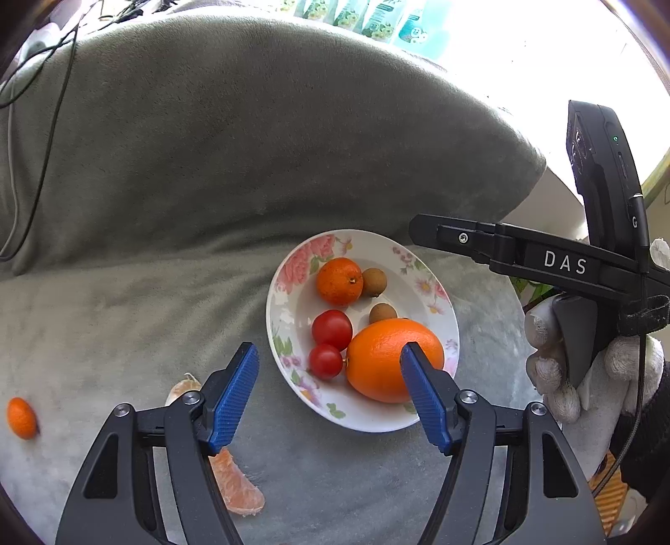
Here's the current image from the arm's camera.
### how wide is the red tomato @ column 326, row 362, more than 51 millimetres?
no

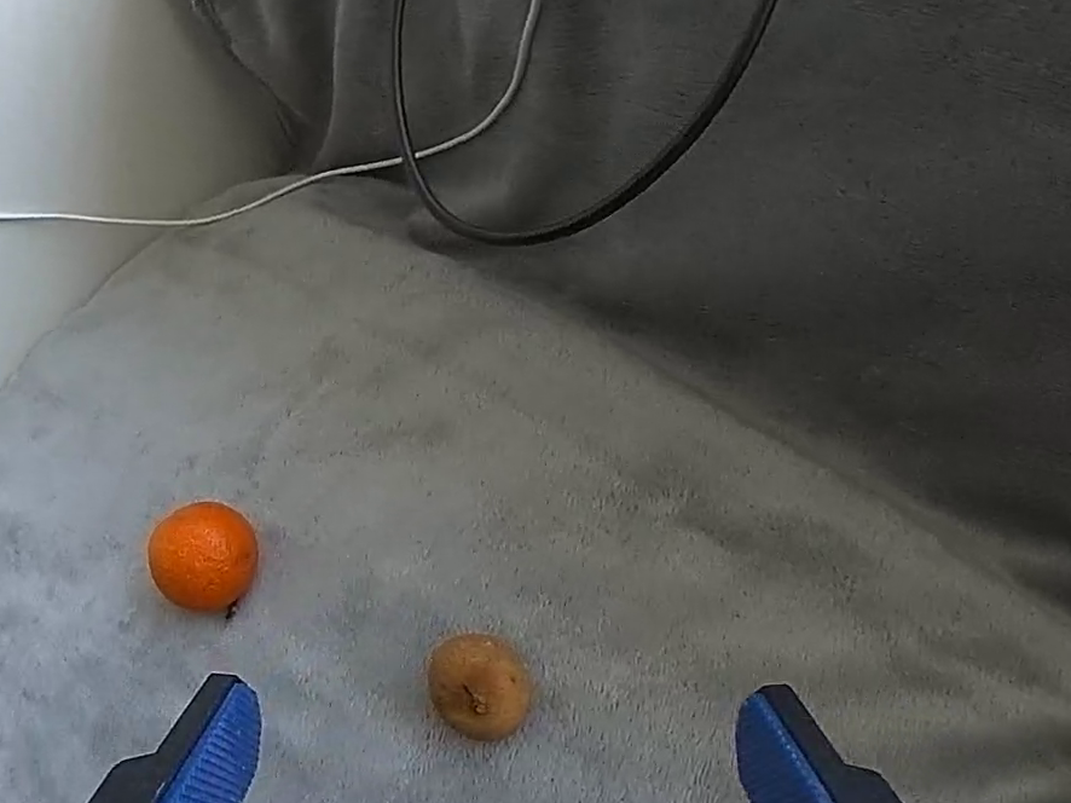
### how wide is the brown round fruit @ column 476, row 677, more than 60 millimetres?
no

